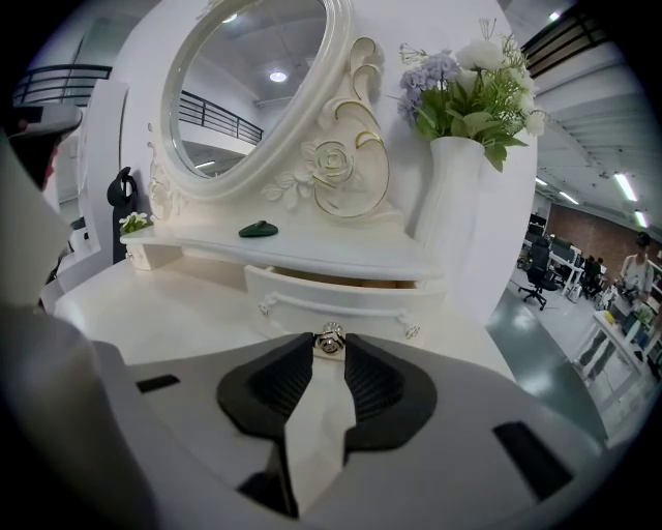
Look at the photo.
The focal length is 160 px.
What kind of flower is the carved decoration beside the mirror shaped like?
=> It is shaped like a rose.
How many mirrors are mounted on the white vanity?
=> There is one mirror on the vanity.
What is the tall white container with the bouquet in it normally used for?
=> It is a vase, normally used for holding and displaying flowers.
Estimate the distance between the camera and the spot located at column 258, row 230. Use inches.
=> approx. 7.8 inches
